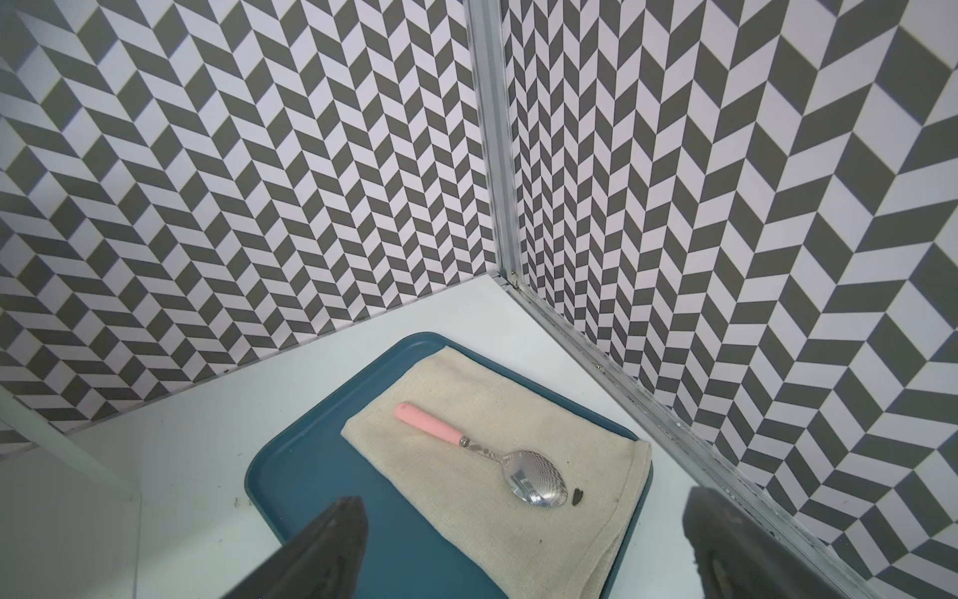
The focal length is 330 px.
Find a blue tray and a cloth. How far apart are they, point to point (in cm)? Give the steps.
Blue tray: at (307, 468), depth ~ 31.6 cm
Cloth: at (544, 552), depth ~ 23.4 cm
Gap across the image ~ 21.4 cm
Depth gap = 31.6 - 23.4 = 8.2 cm
Straight-line distance = sqrt(gap across the image**2 + depth gap**2) = sqrt(21.4**2 + 8.2**2) = 22.9 cm
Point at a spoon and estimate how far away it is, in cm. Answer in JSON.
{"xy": [534, 479], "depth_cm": 27.1}
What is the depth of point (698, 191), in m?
0.28
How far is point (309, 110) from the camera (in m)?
0.38
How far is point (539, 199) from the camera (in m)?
0.48
